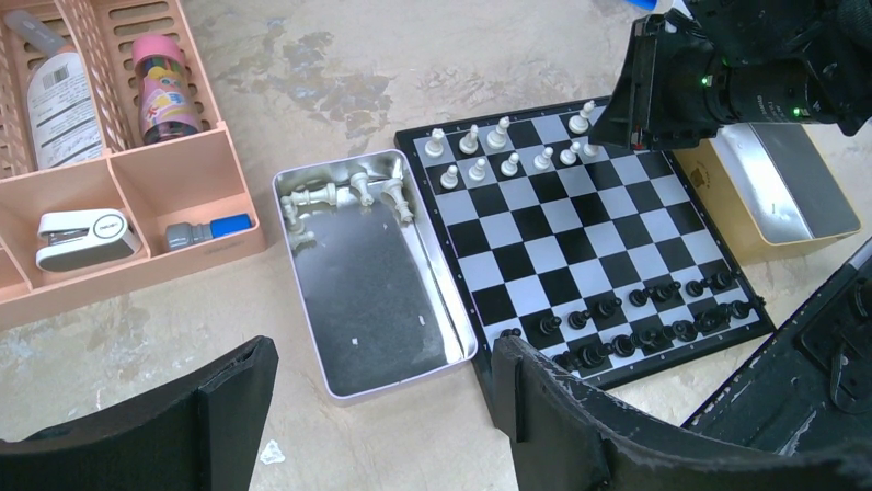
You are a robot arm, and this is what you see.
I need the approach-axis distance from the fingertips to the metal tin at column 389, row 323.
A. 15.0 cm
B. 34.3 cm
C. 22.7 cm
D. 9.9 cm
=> A.
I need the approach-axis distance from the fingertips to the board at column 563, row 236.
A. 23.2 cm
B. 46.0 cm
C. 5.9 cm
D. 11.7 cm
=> A.
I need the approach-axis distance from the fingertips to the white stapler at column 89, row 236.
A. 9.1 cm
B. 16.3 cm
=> B.
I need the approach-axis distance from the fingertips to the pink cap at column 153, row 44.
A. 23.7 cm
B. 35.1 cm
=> B.
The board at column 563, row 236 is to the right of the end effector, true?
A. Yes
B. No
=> A.
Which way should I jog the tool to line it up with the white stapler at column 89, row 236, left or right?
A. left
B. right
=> A.
